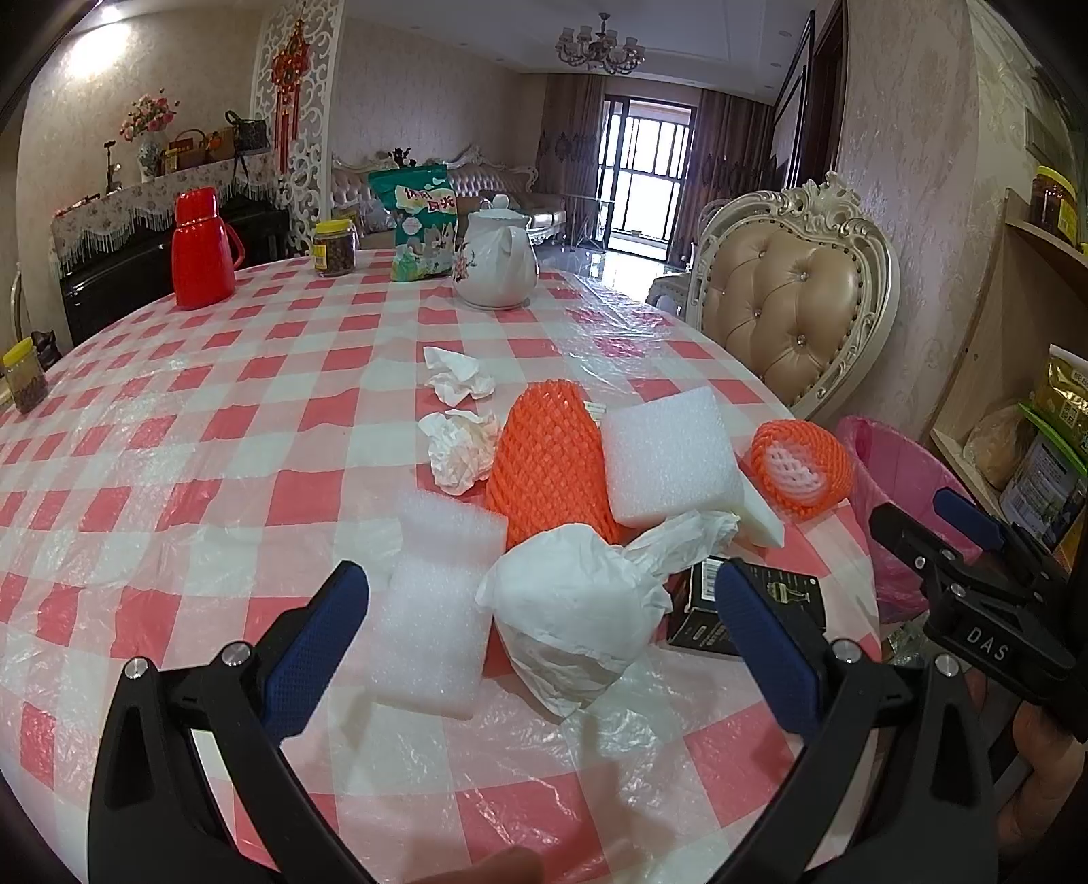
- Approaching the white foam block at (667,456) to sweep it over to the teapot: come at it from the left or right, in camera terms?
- right
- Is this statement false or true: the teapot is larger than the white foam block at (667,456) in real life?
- true
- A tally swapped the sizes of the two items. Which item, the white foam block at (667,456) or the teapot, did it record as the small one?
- the teapot
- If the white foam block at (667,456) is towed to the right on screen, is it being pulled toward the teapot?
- no
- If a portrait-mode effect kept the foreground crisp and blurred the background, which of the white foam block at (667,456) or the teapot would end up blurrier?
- the teapot
